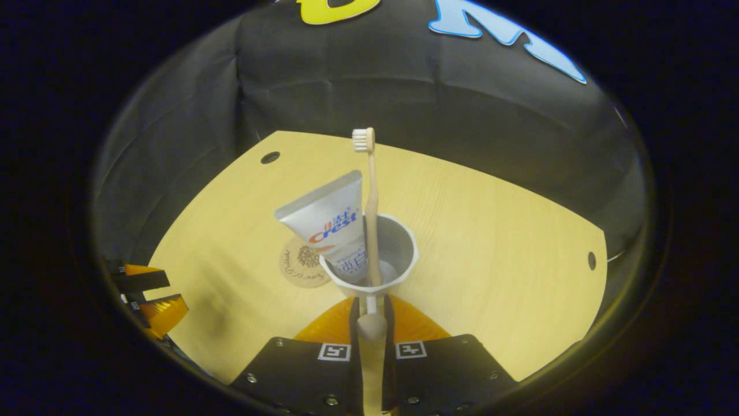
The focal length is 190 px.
1. Depth of the toothbrush seen at (372, 216) from the viewer?
roughly 14.7 cm
2. please estimate depth for point (372, 81)
roughly 33.0 cm
3. If you measured straight from the toothbrush seen at (372, 216) to point (494, 203) with a ruler, what would you get?
roughly 27.9 cm
4. Figure out whether point (310, 127) or point (376, 331) is nearer the camera.
point (376, 331)
5. Estimate depth: point (361, 170).
roughly 37.7 cm
6. How far from point (372, 81) is point (361, 170)?
roughly 25.2 cm
7. does point (478, 199) sit further than 15 cm away from the lens
Answer yes or no.
yes
